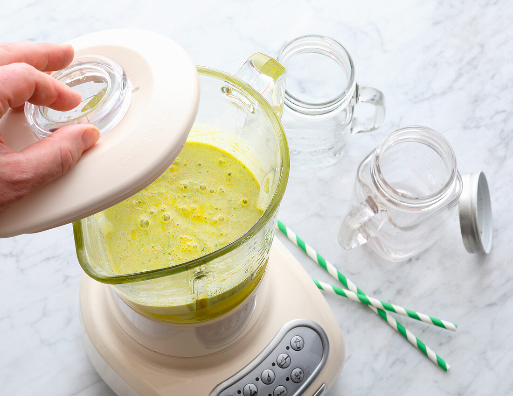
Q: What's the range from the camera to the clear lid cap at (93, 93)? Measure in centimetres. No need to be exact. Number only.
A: 45
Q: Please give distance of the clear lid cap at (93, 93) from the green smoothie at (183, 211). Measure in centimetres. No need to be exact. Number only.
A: 13
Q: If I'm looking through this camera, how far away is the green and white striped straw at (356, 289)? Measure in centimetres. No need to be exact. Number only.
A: 66
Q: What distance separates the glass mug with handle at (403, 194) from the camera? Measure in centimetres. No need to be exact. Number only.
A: 61
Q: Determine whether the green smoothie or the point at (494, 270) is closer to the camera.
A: green smoothie
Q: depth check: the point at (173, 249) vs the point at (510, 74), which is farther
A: point at (510, 74)
